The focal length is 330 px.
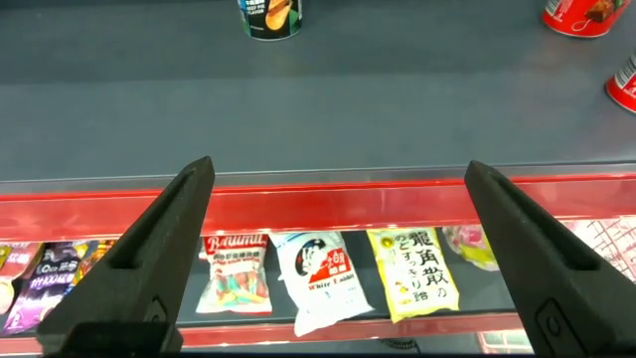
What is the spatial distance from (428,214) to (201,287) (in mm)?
463

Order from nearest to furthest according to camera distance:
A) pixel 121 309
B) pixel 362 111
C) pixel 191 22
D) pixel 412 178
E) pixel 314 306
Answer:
pixel 121 309
pixel 412 178
pixel 362 111
pixel 191 22
pixel 314 306

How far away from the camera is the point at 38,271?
1.933 ft

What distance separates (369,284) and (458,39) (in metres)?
0.400

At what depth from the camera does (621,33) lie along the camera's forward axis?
0.331 meters

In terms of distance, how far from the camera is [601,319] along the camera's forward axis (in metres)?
0.067

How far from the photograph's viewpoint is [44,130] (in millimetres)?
260

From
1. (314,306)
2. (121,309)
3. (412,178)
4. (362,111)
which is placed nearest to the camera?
(121,309)

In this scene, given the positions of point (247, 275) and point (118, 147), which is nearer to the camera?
point (118, 147)

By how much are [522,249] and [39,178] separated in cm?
28.5

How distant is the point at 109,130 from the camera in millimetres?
257

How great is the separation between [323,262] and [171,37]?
1.244 feet

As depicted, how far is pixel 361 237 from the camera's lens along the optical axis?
0.621 metres

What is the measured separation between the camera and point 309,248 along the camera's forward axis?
54.2 cm

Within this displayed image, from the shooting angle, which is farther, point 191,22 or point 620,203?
point 191,22

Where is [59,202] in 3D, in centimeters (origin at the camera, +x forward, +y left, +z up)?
(22.0, 17.1, -1.2)

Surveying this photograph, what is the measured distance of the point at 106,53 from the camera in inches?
12.99

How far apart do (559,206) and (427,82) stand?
0.140m

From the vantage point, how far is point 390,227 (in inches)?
9.15

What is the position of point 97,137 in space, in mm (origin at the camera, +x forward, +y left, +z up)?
(253, 167, 36)

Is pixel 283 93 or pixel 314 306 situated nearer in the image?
pixel 283 93

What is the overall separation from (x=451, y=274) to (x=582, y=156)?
0.402 meters

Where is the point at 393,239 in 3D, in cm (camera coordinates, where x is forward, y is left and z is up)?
(59.4, -14.1, -9.9)
